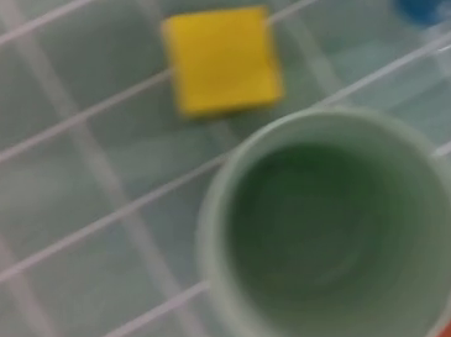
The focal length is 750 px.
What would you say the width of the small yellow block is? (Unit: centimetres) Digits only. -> 3.7
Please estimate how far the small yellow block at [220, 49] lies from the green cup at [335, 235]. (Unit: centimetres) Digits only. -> 9.1
